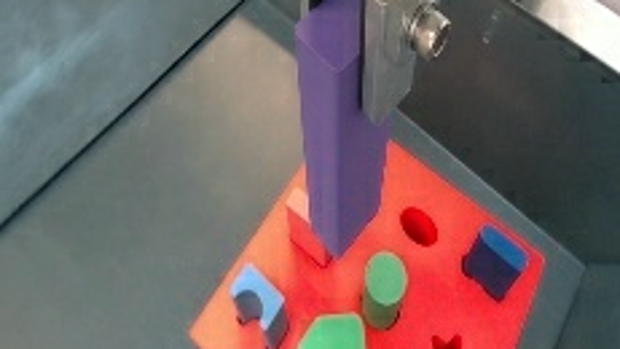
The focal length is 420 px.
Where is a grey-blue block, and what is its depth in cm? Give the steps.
Pixel: (253, 296)
Endpoints: (234, 281), (285, 333)
Size in the image = √((285 - 234)² + (333 - 281)²) = 73 px
Physical size ≈ 5.5 cm
Depth = focal length · physical size / size in the image = 420 · 5.5 / 73 = 31.6 cm
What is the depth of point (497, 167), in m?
0.463
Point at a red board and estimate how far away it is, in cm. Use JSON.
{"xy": [441, 302], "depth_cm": 36.9}
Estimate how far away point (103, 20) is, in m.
0.487
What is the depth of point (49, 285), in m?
0.420
